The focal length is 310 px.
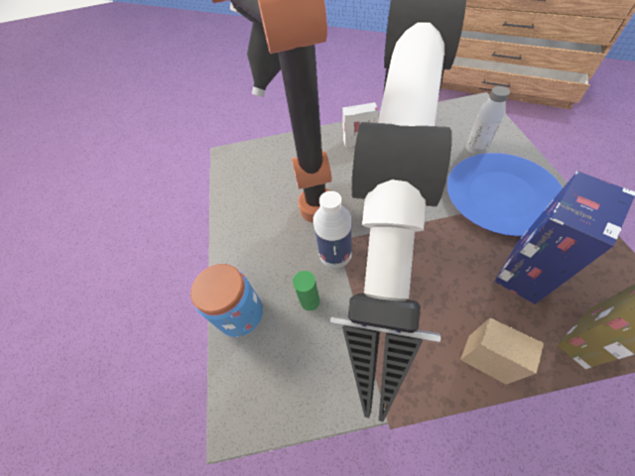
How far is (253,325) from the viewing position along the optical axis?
47.8 centimetres

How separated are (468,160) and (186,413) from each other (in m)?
1.238

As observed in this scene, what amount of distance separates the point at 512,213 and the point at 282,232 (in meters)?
0.426

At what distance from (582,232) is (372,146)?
10.11 inches

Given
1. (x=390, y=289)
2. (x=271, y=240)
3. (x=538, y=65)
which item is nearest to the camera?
(x=390, y=289)

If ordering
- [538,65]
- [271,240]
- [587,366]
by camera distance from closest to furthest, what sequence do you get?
[587,366] → [271,240] → [538,65]

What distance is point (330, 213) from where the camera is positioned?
0.433m

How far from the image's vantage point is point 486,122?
0.593 m

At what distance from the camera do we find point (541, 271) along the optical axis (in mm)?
417

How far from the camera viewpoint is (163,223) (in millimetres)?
1645

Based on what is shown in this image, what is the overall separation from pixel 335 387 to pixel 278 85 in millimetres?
2297

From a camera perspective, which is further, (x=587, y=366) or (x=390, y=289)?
(x=587, y=366)

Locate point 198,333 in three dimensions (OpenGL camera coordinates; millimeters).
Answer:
(-499, -403, -1293)

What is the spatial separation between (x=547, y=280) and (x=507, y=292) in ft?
0.235

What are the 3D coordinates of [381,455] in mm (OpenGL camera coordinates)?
(210, -715, -1008)

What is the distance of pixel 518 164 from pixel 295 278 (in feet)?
1.666

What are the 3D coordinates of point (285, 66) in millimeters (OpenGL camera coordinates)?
(-35, 186, -333)

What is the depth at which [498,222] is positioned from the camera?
0.544 metres

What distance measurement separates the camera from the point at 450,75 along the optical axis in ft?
6.014

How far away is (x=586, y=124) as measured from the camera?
1.753m

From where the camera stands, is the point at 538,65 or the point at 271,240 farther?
the point at 538,65

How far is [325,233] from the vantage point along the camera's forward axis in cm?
45.1

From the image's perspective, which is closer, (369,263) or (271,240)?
(369,263)
